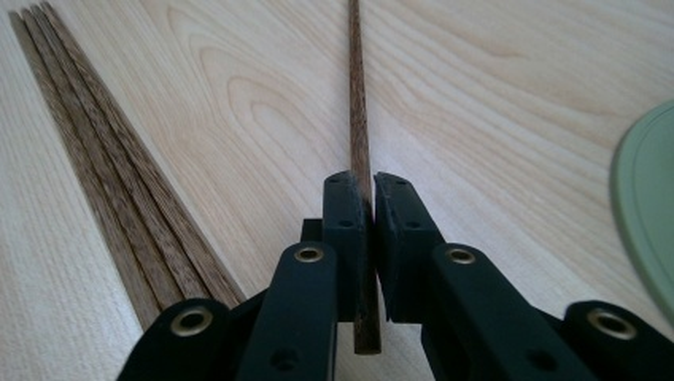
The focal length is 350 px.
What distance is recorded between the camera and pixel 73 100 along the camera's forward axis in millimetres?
159

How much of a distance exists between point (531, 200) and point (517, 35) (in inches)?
4.23

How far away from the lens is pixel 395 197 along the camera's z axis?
0.292 feet

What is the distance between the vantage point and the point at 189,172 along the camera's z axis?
0.455 feet

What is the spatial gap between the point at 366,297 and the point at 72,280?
0.10 metres

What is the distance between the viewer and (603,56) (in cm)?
17.9

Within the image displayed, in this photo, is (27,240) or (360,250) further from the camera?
(27,240)

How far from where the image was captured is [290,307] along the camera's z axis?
5.8cm

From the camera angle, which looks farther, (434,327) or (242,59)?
(242,59)

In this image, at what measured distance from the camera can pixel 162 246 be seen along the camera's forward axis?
121 mm

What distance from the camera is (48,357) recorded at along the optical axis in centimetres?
10.3

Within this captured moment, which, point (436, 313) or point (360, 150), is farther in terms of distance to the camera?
point (360, 150)

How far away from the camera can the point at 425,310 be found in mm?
78

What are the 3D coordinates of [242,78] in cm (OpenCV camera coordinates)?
(-4.6, -5.5, 16.8)

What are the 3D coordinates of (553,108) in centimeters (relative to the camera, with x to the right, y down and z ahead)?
(10.0, -3.8, 15.8)

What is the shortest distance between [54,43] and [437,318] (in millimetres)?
228

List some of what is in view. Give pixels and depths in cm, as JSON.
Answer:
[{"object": "green saucer", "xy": [647, 207], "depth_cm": 12.6}]

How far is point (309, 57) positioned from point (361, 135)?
0.06m
